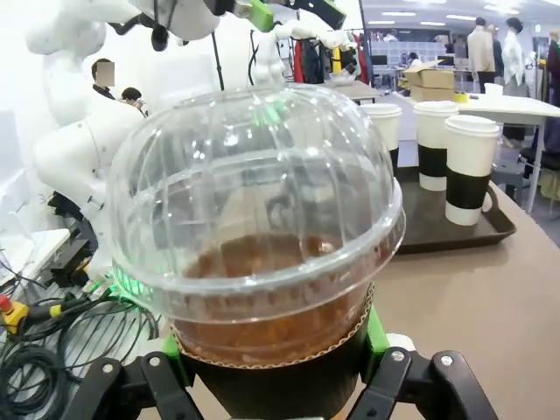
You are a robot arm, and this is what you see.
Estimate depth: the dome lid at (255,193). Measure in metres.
0.078
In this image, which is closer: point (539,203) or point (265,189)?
point (265,189)
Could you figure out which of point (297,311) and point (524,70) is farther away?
point (524,70)
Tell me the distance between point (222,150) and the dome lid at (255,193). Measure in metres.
0.014
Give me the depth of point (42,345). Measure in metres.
0.491
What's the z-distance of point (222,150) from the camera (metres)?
0.080
